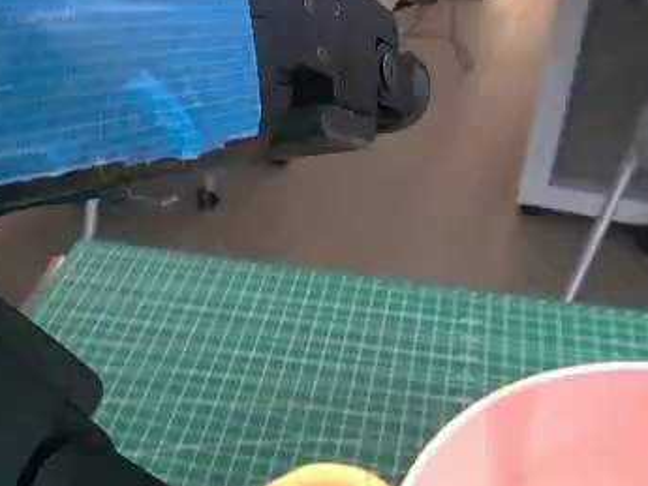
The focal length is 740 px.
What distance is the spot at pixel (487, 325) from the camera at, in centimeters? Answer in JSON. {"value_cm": 42}
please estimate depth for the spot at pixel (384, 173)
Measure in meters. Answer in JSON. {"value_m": 1.76}
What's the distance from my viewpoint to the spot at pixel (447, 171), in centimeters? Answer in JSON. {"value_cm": 177}
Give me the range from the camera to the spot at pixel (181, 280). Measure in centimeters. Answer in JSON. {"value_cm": 45}
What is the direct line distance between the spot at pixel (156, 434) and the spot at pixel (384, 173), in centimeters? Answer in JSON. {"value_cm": 144}
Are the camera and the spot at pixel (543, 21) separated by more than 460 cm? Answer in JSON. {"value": false}
